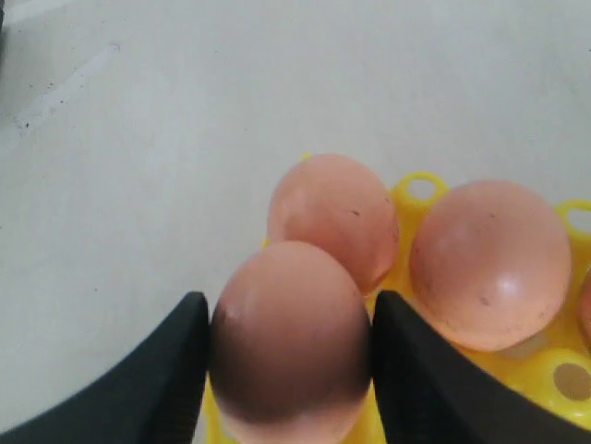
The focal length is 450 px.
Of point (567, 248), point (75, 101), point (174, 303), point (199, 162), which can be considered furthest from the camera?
point (75, 101)

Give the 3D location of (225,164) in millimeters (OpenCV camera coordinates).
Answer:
(-35, -20, 233)

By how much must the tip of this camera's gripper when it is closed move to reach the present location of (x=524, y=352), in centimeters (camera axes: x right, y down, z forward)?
(6.2, 0.8, 0.2)

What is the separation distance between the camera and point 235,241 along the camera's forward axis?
210 mm

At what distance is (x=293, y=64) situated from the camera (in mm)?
258

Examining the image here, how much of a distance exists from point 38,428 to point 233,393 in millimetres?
45

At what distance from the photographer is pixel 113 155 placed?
25.1cm

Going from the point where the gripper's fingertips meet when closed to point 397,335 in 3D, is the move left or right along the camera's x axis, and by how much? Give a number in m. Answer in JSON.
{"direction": "right", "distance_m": 0.023}

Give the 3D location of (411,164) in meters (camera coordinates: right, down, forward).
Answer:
(0.054, -0.018, 0.212)

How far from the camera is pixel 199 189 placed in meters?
0.229

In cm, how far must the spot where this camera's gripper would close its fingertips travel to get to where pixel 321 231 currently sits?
2.8

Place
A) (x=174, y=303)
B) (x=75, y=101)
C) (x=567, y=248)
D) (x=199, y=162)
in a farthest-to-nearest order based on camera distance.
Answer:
(x=75, y=101)
(x=199, y=162)
(x=174, y=303)
(x=567, y=248)

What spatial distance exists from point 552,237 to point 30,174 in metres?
0.256

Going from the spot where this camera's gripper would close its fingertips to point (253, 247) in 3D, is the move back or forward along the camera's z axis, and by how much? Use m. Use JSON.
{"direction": "forward", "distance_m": 0.087}

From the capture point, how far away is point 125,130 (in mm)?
259

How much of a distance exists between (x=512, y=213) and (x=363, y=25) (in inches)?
6.96

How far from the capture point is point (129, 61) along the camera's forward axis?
0.287 m

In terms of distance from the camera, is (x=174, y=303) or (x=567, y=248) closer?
(x=567, y=248)

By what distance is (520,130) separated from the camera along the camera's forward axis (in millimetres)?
209

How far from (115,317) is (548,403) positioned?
0.553 ft

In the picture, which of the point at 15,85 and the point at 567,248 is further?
the point at 15,85

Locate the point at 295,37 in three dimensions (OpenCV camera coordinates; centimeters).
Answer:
(0.1, -9.8, 26.8)

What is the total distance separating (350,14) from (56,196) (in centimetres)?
19.4

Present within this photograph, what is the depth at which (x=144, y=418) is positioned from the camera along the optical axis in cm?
6.8

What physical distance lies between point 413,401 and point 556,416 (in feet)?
0.087

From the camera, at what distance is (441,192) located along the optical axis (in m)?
0.200

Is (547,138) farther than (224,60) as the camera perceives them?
No
